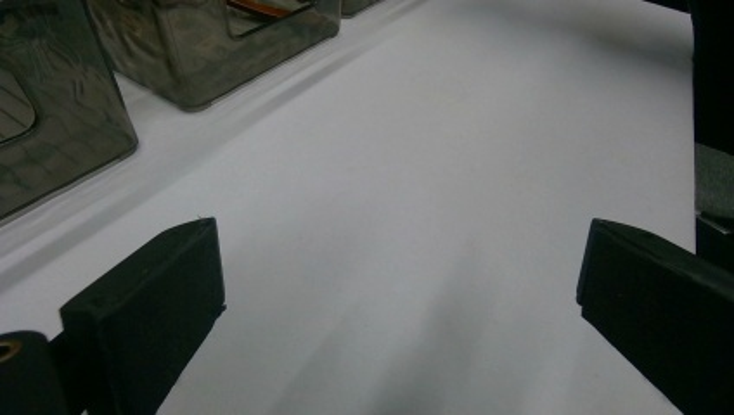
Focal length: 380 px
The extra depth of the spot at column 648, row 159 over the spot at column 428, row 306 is 0.086 metres.
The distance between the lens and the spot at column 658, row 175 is 0.232 metres.
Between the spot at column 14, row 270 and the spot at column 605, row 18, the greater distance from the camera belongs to the spot at column 605, row 18.
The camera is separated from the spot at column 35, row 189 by 0.159 metres.
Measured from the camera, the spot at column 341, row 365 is 0.135 metres away.
